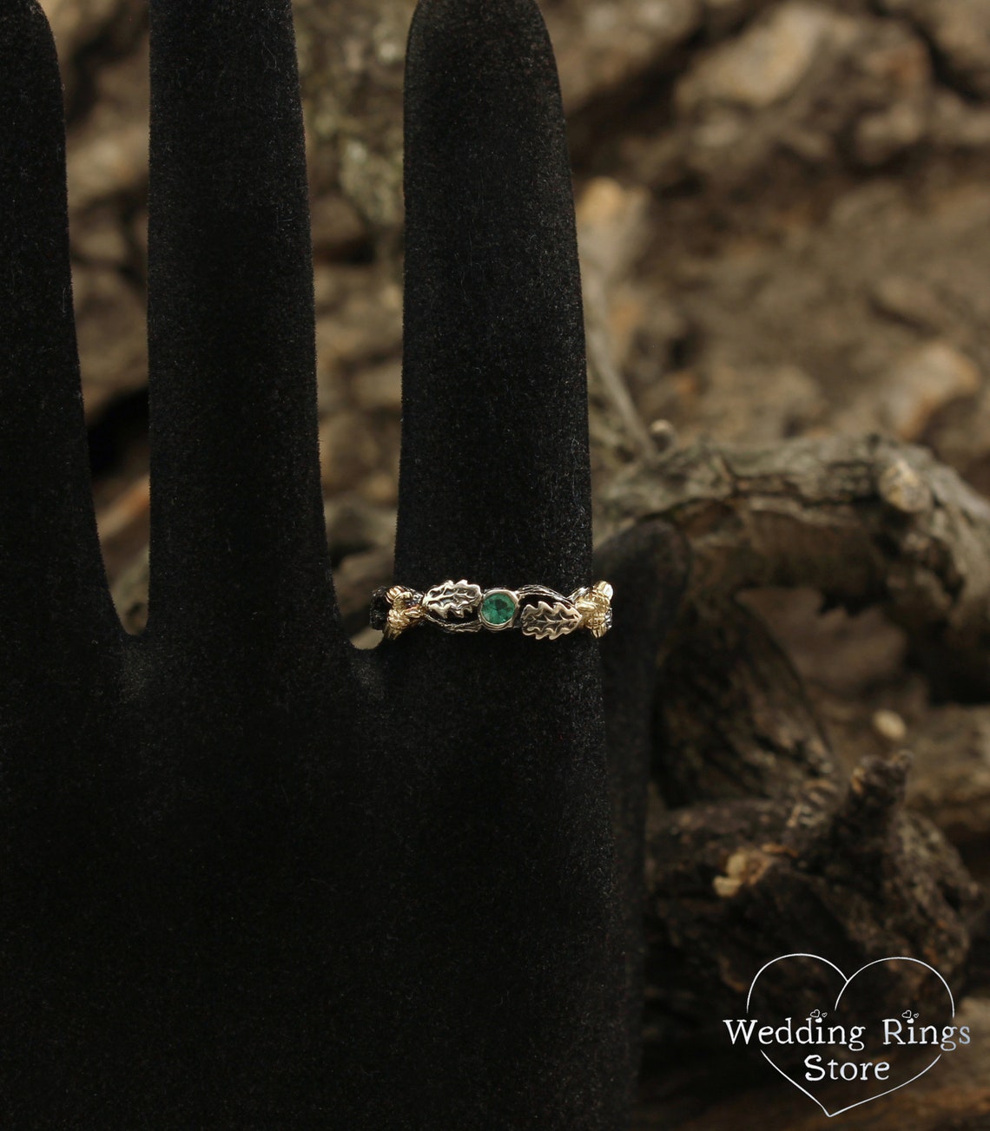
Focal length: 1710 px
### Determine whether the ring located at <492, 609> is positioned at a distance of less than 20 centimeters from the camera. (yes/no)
Yes

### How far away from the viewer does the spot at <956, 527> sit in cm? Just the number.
21.1

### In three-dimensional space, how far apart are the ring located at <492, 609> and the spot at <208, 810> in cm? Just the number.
3.1

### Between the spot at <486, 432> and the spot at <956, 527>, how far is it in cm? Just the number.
8.3

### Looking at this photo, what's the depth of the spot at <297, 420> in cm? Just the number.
14.9

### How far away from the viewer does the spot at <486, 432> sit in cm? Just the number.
15.1

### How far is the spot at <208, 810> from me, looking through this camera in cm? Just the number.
15.1

